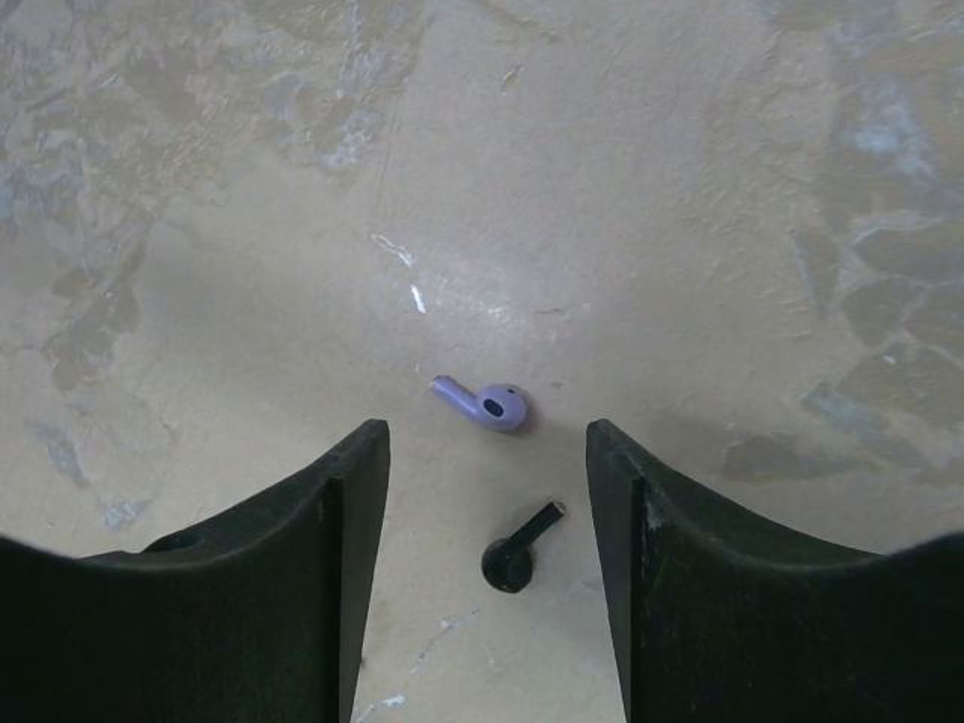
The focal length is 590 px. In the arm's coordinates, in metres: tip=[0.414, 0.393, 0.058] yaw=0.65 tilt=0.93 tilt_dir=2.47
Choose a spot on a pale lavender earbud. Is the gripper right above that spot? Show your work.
Pale lavender earbud: at (500, 407)
Where the gripper would land: (522, 420)
Offset right in the image ≈ -0.006 m
Offset up in the image ≈ 0.003 m
Image right, in the arm's axes = (cos(yaw), sin(yaw)) = (cos(0.65), sin(0.65)) = (0.796, 0.605)
Image up, in the arm's axes = (-sin(yaw), cos(yaw)) = (-0.605, 0.796)
Move = offset right * image right + offset up * image up = -0.006 * (0.796, 0.605) + 0.003 * (-0.605, 0.796) = (-0.007, -0.001) m
Target = tip + move = (0.414, 0.393) + (-0.007, -0.001) = (0.407, 0.392) m
Length of the move = sqrt((-0.007)^2 + (-0.001)^2) = 0.007 m
Lined up (within 0.02 m)? 0.007 < 0.02, so yes
